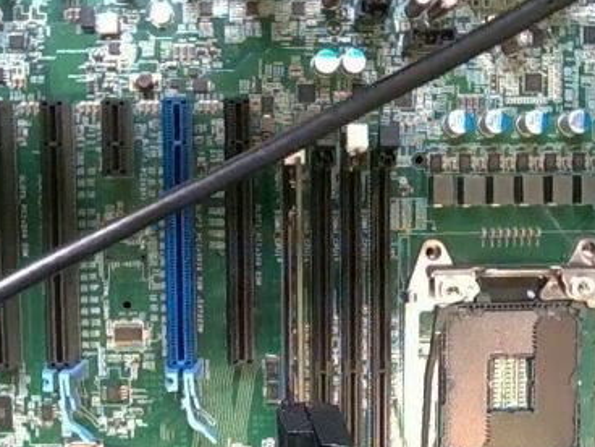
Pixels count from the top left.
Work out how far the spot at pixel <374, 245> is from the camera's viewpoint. About 22 cm
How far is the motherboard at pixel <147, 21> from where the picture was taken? About 22 cm
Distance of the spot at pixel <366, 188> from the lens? About 22 cm
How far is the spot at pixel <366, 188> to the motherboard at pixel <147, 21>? About 9 cm
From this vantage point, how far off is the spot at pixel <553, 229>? About 23 cm
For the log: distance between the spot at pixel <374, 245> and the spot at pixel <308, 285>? About 3 cm
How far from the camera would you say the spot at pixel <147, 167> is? About 22 cm
